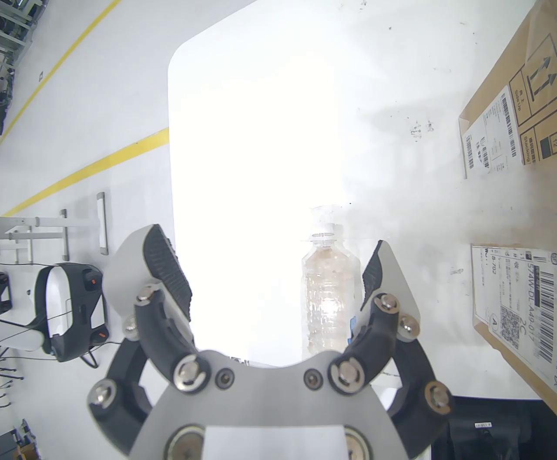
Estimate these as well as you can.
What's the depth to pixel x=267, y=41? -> 30.8 cm.
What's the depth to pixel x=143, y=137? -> 133.7 cm.
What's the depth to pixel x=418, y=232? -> 23.7 cm.
